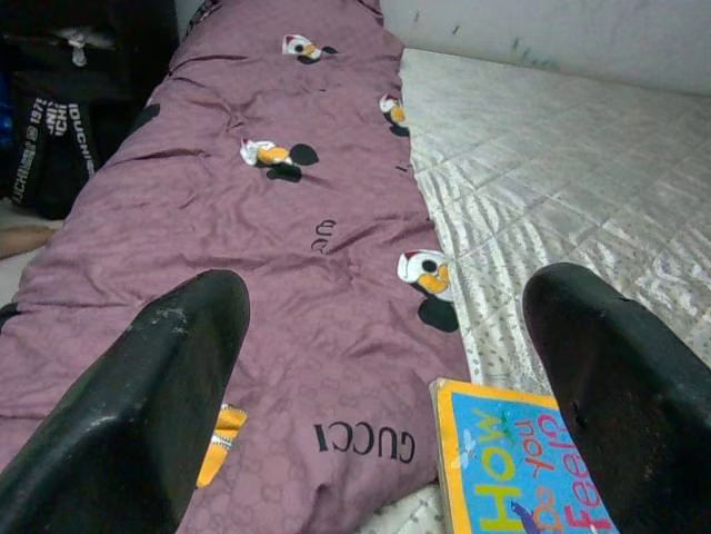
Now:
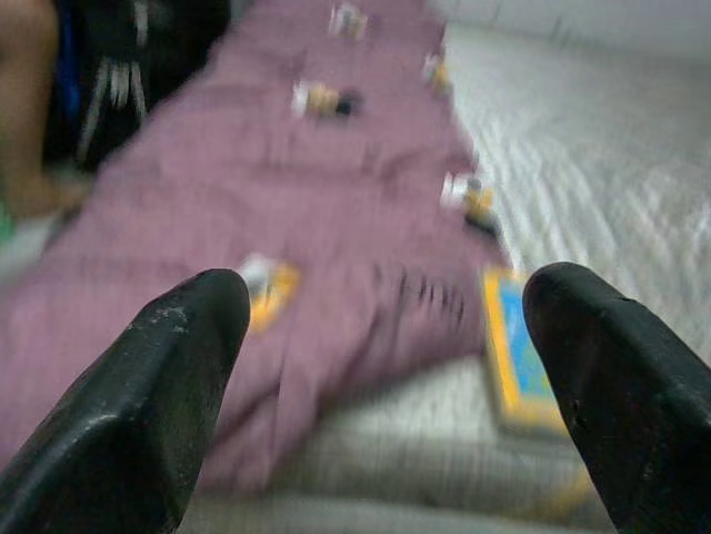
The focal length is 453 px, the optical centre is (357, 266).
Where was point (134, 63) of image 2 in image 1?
[73, 106]
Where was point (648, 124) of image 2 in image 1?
[603, 165]
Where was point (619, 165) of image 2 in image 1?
[575, 220]
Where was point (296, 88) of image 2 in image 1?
[243, 151]
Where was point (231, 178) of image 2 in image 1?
[170, 282]
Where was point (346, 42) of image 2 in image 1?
[297, 85]
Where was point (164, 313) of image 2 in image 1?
on the gripper
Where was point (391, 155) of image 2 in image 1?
[343, 234]
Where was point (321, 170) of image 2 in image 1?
[269, 262]
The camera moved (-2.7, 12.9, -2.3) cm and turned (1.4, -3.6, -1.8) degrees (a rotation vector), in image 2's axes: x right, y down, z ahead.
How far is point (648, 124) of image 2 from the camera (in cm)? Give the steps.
Match in image 1: (603, 165)
Lens distortion: small
With the camera's turn undone = (603, 165) rotated by (-1.4, 3.6, 1.8) degrees = (643, 181)
Shift in y = 181 - 124 = 57 px
Pixels from centre = 181 - 266 = -85 px
Depth = (focal length * move down - pixels from centre * move ahead) / shift = (453 * 12.9 - (-85) * (-2.3)) / 57 = (5843.7 - 195.5) / 57 = 5648.2 / 57 = 99.1 cm
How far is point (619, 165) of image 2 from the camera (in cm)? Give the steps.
Match in image 1: (575, 220)
Lens distortion: small
With the camera's turn undone = (575, 220) rotated by (-1.4, 3.6, 1.8) degrees = (612, 237)
Shift in y = 237 - 165 = 72 px
Pixels from centre = 237 - 266 = -29 px
Depth = (focal length * move down - pixels from centre * move ahead) / shift = (453 * 12.9 - (-29) * (-2.3)) / 72 = (5843.7 - 66.7) / 72 = 5777 / 72 = 80.2 cm
